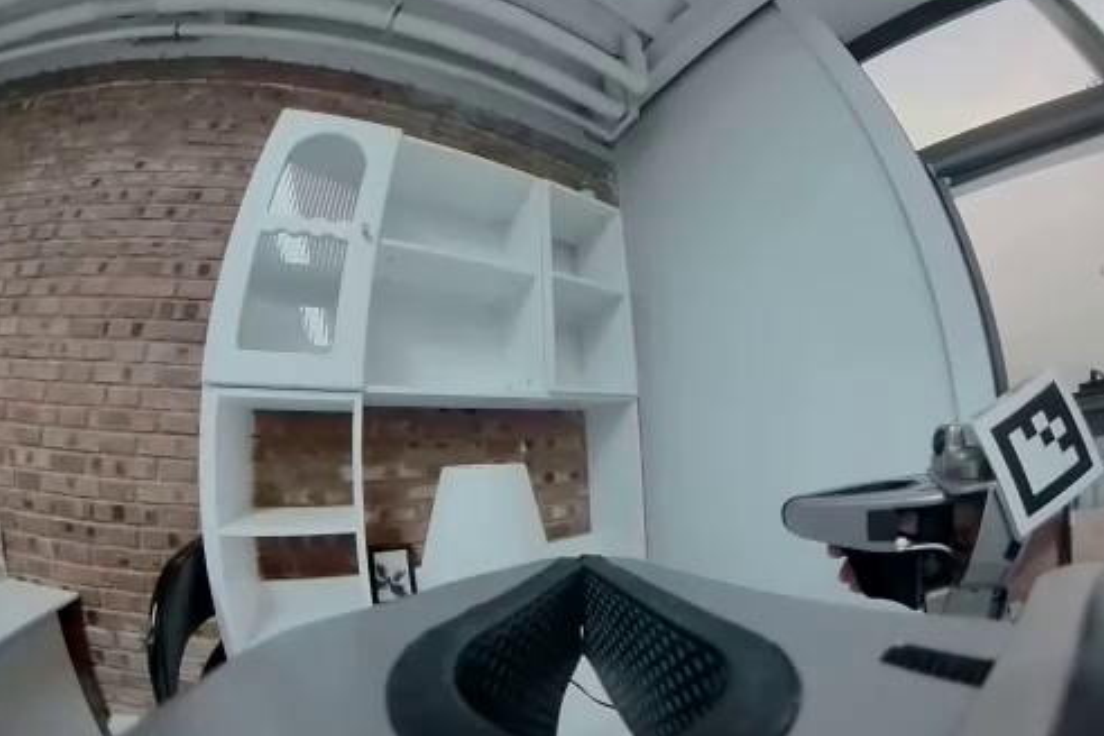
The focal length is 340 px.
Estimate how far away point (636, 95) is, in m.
1.187
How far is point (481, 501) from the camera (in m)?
0.495
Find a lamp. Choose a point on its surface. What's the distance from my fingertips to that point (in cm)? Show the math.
Where the fingertips would meet: pixel (592, 537), depth ≈ 11.0 cm
Lamp: pixel (483, 517), depth ≈ 48.9 cm
Ahead = object depth − fingertip depth = 48.9 − 11.0 = 37.9 cm
Right of the fingertips ≈ -13.9 cm
Down from the fingertips ≈ 15.4 cm
Straight-line distance = √(ahead² + right² + down²) = √(37.9² + (-13.9)² + 15.4²) = 43.2 cm
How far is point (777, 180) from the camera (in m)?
0.892
